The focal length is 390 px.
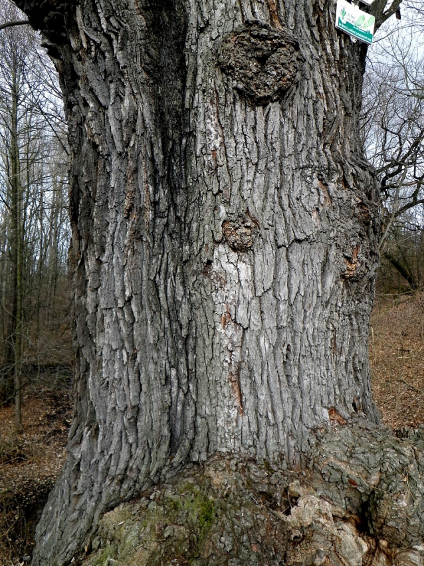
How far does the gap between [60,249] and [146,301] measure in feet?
43.8

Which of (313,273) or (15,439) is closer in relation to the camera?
(313,273)

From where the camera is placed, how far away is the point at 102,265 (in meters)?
1.86

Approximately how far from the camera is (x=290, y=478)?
5.26 ft

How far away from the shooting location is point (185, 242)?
1.77 m

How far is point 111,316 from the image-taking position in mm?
1830

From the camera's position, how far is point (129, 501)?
1.66m

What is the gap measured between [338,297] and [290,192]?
0.54m

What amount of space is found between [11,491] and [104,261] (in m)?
3.39

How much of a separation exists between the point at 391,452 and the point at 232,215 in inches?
46.9

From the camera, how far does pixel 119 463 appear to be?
177 centimetres

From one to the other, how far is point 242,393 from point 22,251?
25.5 feet

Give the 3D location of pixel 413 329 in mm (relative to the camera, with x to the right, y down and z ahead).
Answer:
(5041, 1167, 9773)

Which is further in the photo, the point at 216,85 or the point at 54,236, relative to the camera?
the point at 54,236

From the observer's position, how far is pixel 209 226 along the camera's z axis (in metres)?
1.72

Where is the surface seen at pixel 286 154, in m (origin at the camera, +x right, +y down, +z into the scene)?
(0.33, -0.57, 1.74)

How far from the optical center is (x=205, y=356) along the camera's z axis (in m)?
1.72

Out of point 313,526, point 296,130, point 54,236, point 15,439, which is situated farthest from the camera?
point 54,236

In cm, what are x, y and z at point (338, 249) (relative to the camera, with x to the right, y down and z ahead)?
(58, -15, 180)

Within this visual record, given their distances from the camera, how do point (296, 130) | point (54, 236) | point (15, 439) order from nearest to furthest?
1. point (296, 130)
2. point (15, 439)
3. point (54, 236)

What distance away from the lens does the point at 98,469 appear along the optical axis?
1790 mm

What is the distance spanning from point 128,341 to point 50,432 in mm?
6531

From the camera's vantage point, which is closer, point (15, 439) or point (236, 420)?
point (236, 420)
